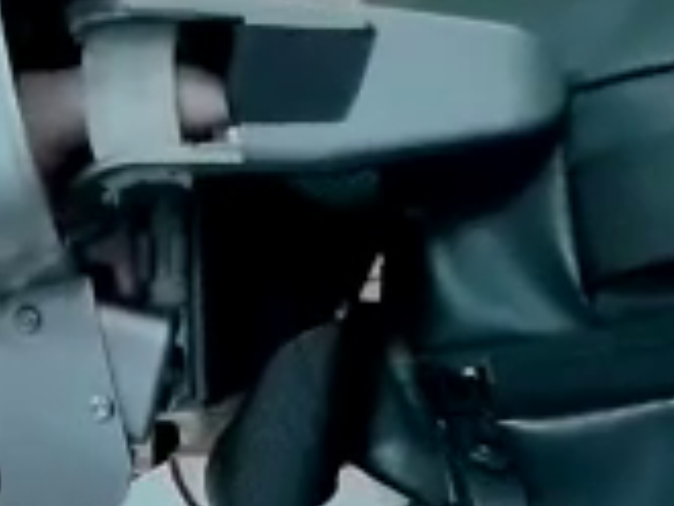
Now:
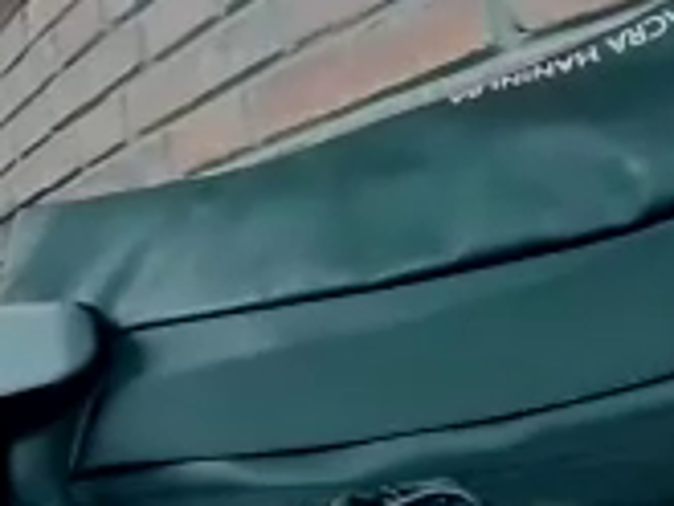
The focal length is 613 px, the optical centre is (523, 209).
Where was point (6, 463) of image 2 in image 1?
[425, 268]
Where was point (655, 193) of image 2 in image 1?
out of view
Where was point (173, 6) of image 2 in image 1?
out of view
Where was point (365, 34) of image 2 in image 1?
out of view
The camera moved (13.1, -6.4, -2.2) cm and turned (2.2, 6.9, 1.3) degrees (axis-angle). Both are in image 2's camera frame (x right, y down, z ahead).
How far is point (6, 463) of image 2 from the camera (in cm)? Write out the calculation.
Same point in image 1: (425, 268)
Lens distortion: too large to triangulate
Depth by eye ≈ 16.2 cm
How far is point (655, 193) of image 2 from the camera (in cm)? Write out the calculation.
Same point in image 1: out of view, so can't triangulate
Depth by eye ≈ 13.7 cm
